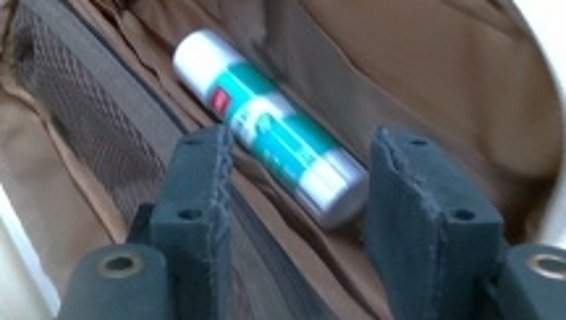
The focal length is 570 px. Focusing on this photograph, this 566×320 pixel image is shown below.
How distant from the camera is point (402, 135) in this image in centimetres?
10.0

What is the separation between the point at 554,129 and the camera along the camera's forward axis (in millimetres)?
128

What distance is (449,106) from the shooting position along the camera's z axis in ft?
0.501

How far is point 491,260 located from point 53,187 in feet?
0.571

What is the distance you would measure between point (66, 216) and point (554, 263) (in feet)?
0.564

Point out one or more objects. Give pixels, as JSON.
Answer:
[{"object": "mesh pocket", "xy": [90, 106]}]

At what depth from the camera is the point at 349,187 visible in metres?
0.177

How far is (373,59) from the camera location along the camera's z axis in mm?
167

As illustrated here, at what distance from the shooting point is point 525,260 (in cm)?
7.3

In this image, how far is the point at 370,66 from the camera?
17.0 cm

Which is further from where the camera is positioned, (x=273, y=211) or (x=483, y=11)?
(x=273, y=211)

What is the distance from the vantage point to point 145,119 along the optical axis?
0.184 metres

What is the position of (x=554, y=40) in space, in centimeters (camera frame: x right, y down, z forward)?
(5.4, -2.4, 11.5)

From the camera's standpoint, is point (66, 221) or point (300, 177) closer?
point (300, 177)

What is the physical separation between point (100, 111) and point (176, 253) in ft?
0.441

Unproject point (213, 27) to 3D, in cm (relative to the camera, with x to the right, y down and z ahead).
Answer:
(-3.0, -5.7, 24.4)

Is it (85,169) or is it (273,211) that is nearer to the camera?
(273,211)
